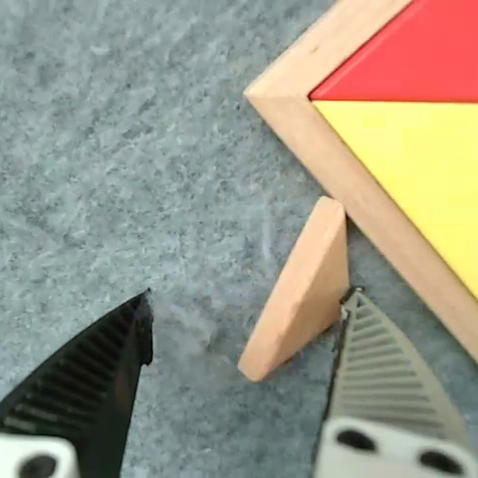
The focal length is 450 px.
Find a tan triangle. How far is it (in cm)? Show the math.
Pixel: (303, 288)
Endpoints: (272, 370), (346, 220)
Span in the image = √((346 − 272)² + (370 − 220)²) = 167 px
True span ≈ 4.2 cm
Depth = focal length × true span / span in the image = 450 × 4.2 / 167 = 11.3 cm
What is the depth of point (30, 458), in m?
0.071
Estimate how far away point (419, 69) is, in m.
0.092
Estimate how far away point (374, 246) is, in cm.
11.7
